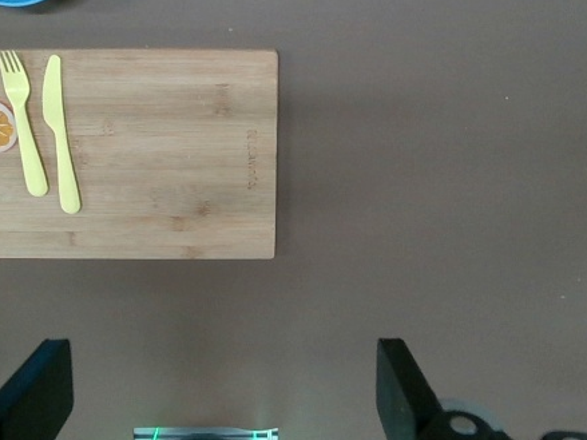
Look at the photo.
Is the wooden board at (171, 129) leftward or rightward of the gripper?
I'm going with left.
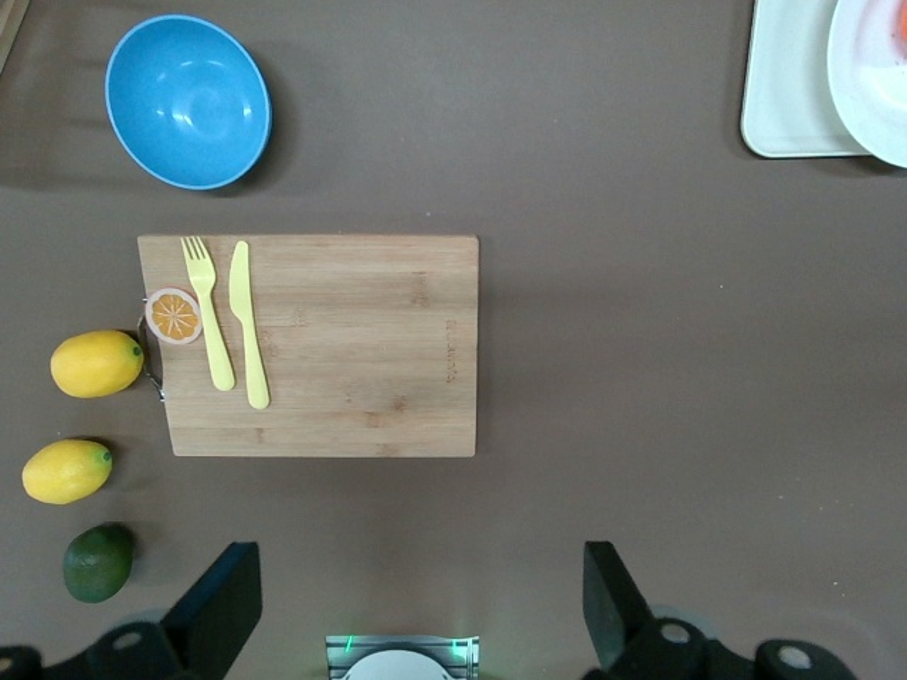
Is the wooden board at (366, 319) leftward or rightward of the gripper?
I'm going with left.
